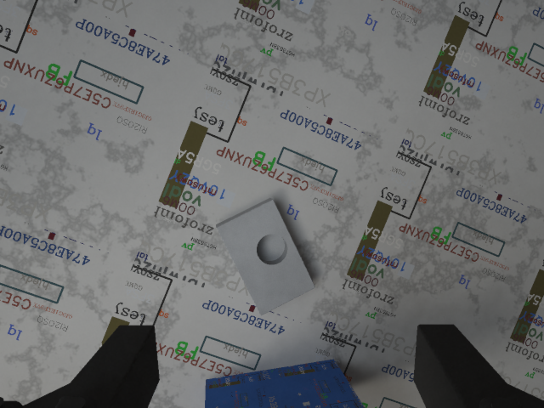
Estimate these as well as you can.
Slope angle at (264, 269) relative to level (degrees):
0 deg
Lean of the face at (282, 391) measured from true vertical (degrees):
0 deg
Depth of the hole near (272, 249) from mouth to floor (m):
0.015 meters
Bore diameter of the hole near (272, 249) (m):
0.027 meters
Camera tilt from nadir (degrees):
9 deg
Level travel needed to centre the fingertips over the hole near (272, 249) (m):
0.040 meters
